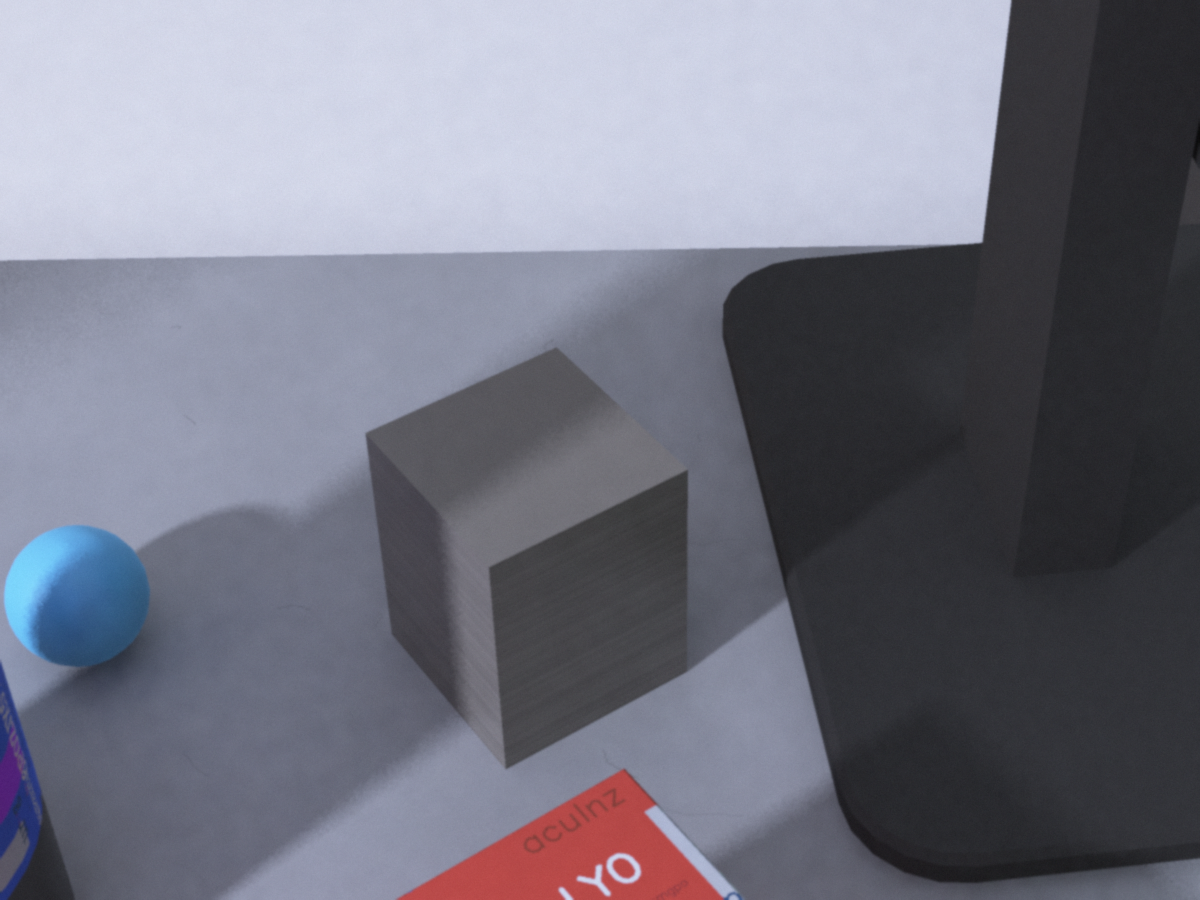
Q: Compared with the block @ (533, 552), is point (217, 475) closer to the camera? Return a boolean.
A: false
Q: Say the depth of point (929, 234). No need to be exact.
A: approximately 221 cm
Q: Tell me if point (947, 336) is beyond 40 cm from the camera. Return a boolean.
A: true
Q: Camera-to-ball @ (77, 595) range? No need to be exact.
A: approximately 50 cm
